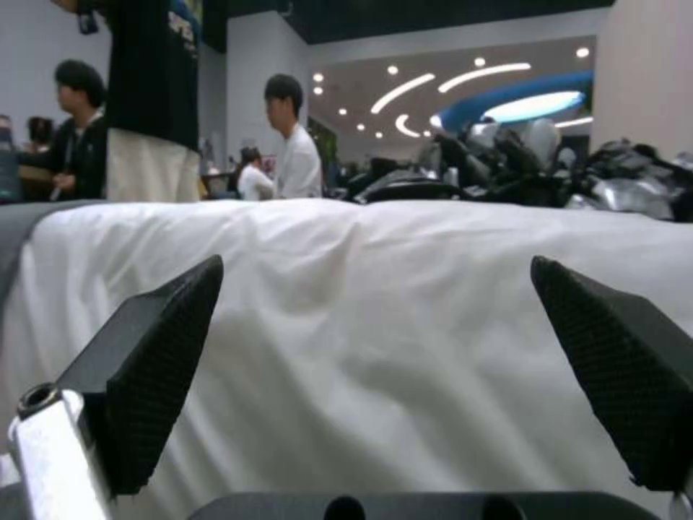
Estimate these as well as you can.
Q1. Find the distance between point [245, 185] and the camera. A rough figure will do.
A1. 304 centimeters from the camera.

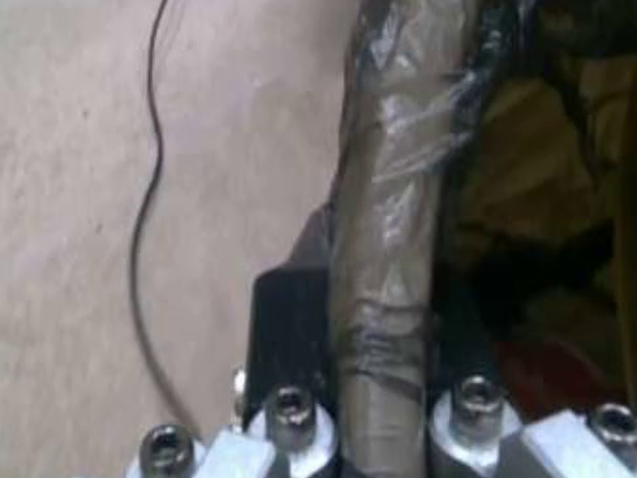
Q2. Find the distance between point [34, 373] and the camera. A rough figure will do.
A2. 58 centimeters from the camera.

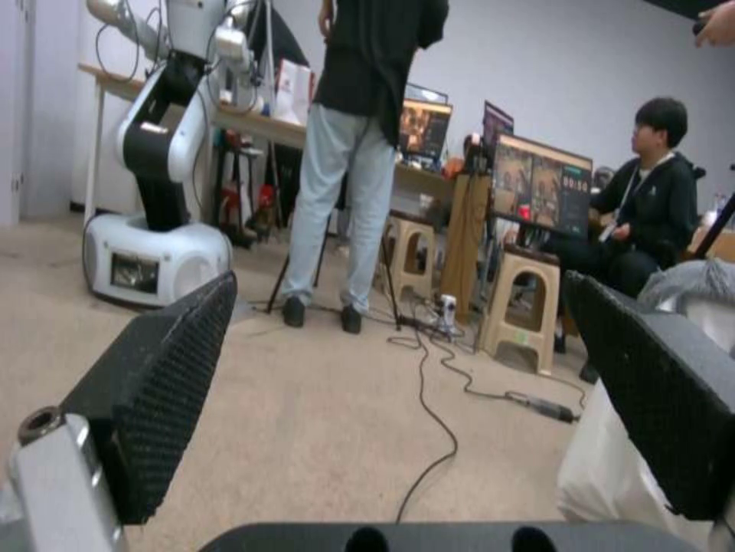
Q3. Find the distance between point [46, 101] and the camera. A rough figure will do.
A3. 198 centimeters from the camera.

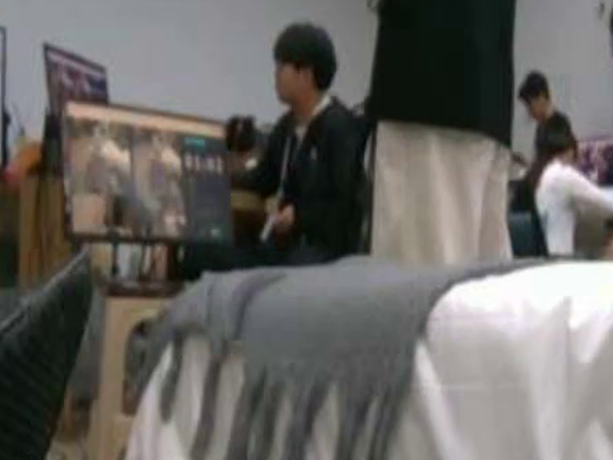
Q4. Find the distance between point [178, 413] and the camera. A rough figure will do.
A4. 66 centimeters from the camera.

